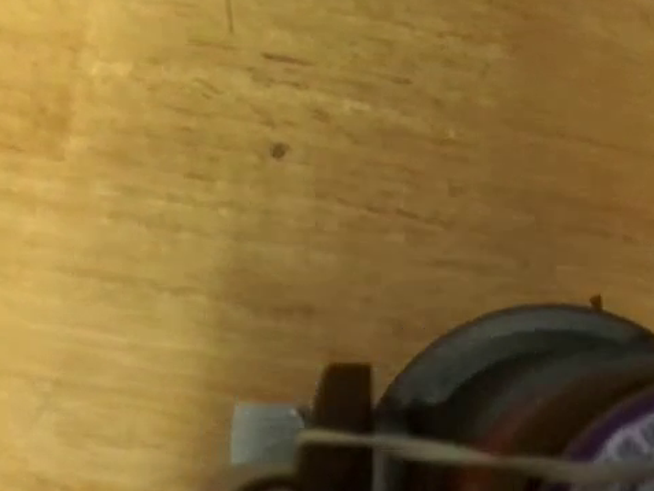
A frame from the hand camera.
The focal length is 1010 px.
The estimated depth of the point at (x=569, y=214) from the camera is 10.4 inches.
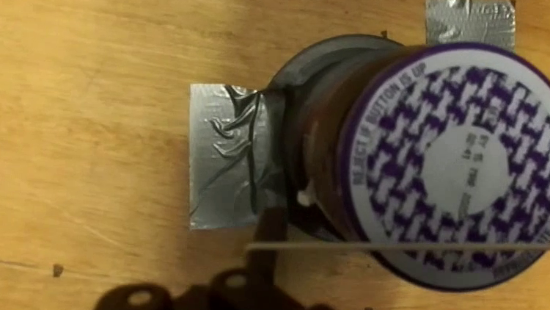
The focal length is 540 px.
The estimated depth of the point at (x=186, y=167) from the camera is 10.5 inches.
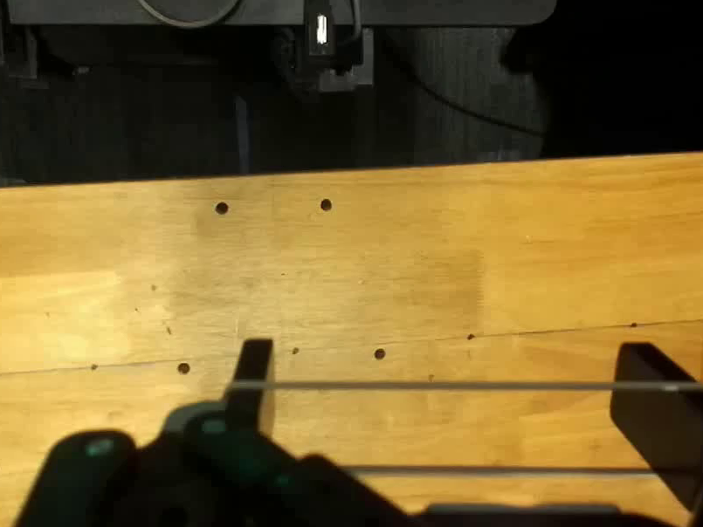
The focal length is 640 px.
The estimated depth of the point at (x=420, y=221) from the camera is 20.0 inches.
